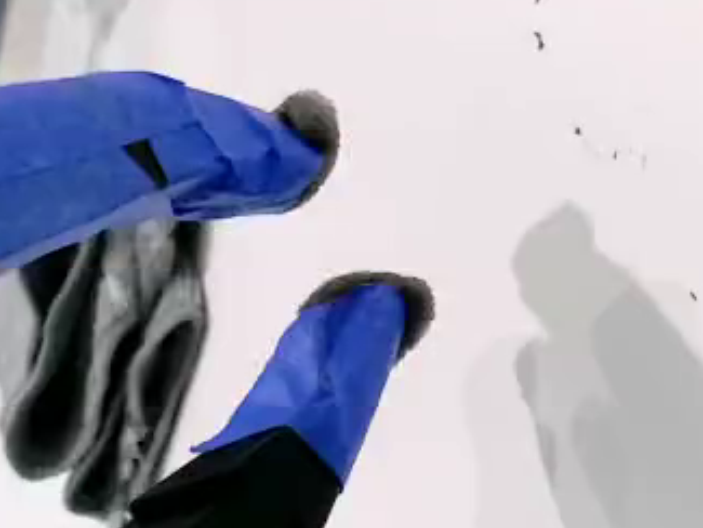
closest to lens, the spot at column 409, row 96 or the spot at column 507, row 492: the spot at column 507, row 492
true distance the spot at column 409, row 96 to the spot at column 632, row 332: 3.5 in
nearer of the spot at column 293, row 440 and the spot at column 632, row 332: the spot at column 293, row 440
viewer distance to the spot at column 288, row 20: 11.1 in
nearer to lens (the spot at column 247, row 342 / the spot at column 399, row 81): the spot at column 399, row 81
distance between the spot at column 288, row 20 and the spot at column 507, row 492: 6.7 in
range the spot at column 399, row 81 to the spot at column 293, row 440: 4.9 in
